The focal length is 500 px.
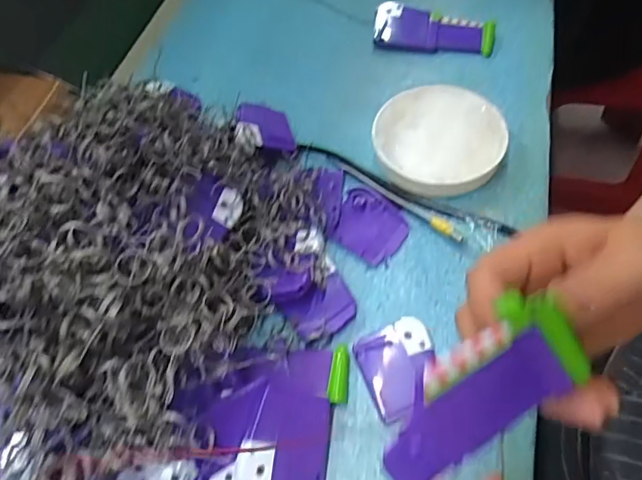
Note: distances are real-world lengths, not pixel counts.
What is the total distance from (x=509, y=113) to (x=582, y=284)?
0.259 meters

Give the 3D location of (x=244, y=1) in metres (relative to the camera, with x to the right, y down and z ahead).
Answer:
(-0.088, -0.273, 0.555)

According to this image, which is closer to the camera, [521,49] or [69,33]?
[521,49]

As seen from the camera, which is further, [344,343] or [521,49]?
[521,49]

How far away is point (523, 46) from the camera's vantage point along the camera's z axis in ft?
1.560

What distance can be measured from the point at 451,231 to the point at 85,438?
0.867ft

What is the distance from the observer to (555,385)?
197 mm

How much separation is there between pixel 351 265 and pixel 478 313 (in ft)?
0.571

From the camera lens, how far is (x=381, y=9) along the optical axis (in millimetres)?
496

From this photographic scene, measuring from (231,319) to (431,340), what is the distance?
0.138 m

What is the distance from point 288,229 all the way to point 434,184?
11.8 cm

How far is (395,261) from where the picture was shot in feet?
1.244

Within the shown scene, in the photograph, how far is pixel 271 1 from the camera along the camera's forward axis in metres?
0.565

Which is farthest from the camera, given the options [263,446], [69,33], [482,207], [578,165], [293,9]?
[578,165]

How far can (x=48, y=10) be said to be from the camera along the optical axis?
924 millimetres

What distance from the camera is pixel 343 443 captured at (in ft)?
1.060

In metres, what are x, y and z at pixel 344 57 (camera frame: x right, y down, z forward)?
(0.024, -0.187, 0.499)

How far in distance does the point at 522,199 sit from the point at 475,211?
4.0cm

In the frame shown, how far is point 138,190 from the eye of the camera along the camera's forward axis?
312 mm

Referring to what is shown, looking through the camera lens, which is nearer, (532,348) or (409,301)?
(532,348)

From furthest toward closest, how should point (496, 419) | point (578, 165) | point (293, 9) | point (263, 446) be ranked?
1. point (578, 165)
2. point (293, 9)
3. point (263, 446)
4. point (496, 419)

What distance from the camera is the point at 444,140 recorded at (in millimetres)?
402

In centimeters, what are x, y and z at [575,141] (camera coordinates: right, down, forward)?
(67.2, -26.1, 128.9)
